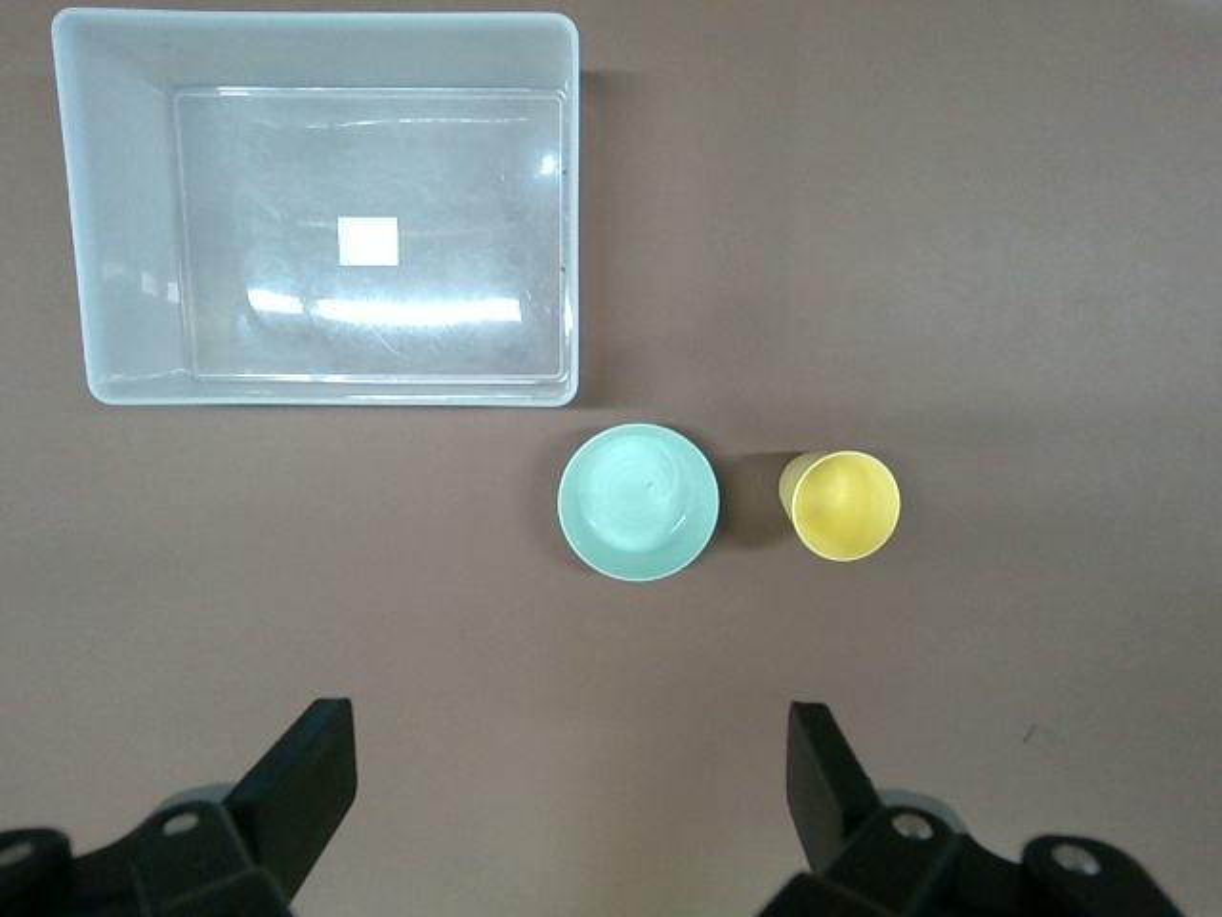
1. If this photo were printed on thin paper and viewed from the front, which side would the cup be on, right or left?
right
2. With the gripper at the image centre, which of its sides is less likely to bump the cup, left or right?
left
